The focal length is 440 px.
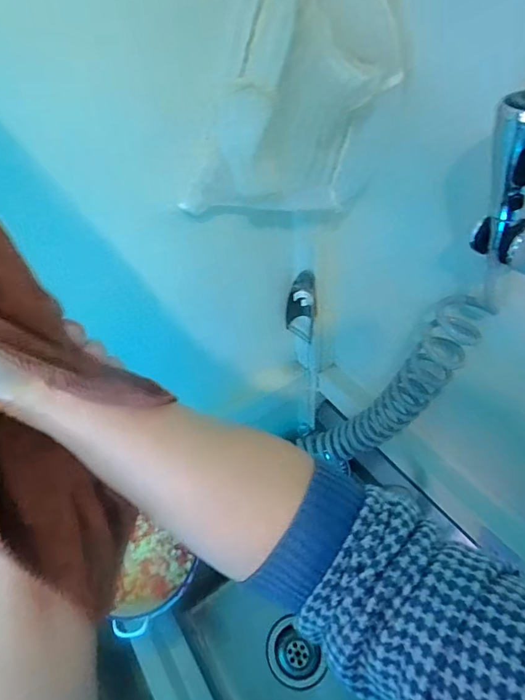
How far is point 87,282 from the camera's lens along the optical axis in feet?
1.572

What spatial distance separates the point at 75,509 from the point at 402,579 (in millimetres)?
172

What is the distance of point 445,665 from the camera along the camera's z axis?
20.0 centimetres

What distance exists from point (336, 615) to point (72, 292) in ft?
1.305

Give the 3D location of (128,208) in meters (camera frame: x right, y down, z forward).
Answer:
(-0.146, -0.156, 0.473)

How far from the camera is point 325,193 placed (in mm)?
494

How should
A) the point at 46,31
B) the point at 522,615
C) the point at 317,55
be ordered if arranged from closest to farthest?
the point at 522,615
the point at 46,31
the point at 317,55

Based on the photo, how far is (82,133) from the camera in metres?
0.414

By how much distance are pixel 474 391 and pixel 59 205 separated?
0.500 meters

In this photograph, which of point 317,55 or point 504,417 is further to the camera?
point 504,417

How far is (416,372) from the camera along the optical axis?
563 millimetres

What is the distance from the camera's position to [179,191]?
1.589 feet

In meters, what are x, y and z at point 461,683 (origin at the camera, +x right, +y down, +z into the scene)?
(0.086, 0.145, 0.194)

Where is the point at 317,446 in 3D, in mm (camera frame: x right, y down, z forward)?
(93, 162, 741)

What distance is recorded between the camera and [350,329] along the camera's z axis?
69.7cm

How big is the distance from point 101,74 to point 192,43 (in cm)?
8.9

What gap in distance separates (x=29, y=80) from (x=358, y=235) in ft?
1.332

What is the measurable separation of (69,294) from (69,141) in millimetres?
152

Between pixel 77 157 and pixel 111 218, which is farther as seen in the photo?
pixel 111 218

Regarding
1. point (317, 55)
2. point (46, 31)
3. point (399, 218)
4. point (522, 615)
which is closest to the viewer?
point (522, 615)

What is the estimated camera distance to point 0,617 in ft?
0.687

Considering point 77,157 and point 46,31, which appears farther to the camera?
point 77,157

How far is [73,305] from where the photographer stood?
0.477 metres
